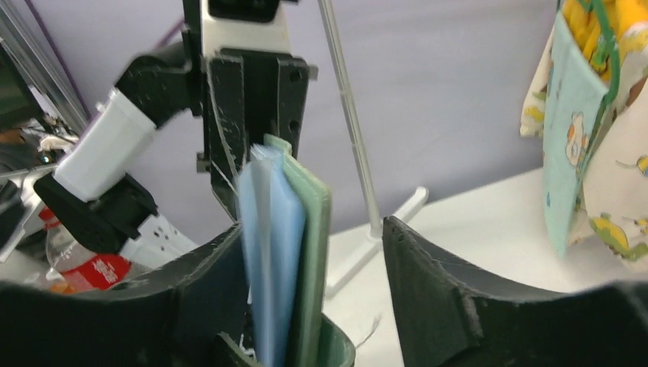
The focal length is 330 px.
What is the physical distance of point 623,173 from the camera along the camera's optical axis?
1.220 ft

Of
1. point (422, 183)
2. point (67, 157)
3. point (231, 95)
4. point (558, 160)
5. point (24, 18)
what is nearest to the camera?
point (231, 95)

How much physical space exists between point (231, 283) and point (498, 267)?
24.44 inches

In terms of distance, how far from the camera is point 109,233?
42.0cm

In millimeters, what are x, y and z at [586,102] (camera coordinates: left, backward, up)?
(-333, -413, 104)

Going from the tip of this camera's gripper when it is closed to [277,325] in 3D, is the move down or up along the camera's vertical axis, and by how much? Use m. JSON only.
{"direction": "down", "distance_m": 0.026}

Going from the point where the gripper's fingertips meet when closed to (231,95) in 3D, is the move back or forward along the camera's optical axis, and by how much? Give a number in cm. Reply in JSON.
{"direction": "forward", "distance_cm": 5.6}

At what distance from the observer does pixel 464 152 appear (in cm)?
79.7

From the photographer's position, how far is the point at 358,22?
63.0 cm

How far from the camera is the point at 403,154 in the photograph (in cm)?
78.3

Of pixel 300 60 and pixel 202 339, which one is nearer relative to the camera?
pixel 202 339

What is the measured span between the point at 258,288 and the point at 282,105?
0.461 feet

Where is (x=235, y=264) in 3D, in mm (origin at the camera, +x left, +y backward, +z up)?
(28, -108, -26)

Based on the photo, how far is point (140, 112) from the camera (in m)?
0.326

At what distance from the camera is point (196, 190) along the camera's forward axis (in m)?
0.769

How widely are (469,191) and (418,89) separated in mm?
316

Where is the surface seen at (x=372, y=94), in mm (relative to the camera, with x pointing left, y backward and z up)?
(-107, -703, 192)

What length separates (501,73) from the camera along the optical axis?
2.332 feet

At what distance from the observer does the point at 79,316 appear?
1.75 inches

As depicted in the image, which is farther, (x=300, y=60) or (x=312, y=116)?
(x=312, y=116)

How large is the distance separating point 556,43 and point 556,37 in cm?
1.2

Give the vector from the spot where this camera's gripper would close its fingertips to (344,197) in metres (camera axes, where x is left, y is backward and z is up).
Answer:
(-0.056, -0.675, -0.016)

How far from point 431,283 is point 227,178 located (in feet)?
0.614

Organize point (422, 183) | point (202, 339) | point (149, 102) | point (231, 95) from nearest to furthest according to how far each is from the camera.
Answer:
1. point (202, 339)
2. point (231, 95)
3. point (149, 102)
4. point (422, 183)

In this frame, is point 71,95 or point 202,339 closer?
point 202,339

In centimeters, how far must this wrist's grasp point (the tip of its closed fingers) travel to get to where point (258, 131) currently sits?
10.2

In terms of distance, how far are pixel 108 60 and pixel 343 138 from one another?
0.485 metres
